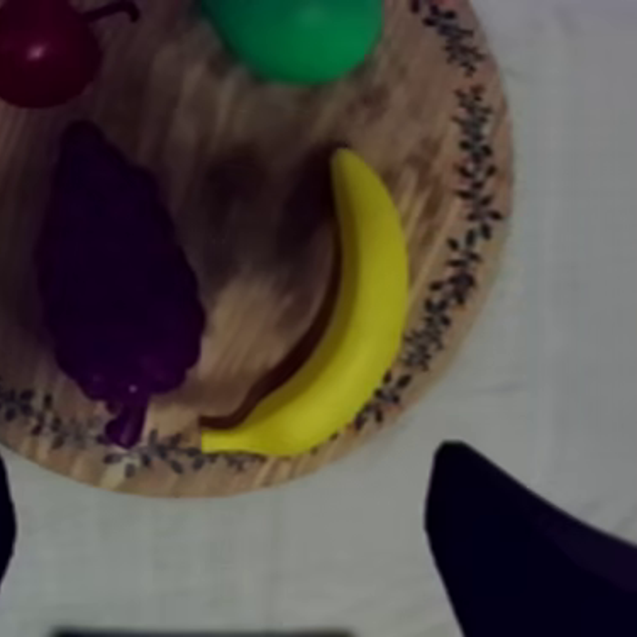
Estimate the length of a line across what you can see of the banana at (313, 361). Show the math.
Actual size ≈ 12.4 cm
Edge pixels: (270, 454), (391, 198)
Apparent size = sqrt((391 - 270)^2 + (454 - 198)^2) = 283 px
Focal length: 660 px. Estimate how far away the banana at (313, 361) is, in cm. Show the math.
Depth = focal length * actual size / apparent size = 660 * 12.4 / 283 = 28.9 cm
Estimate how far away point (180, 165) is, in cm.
27.7
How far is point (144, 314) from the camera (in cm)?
24.3
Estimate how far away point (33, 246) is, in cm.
26.9
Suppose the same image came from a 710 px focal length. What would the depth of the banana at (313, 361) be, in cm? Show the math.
Depth = focal length * actual size / apparent size = 710 * 12.4 / 283 = 31.1 cm
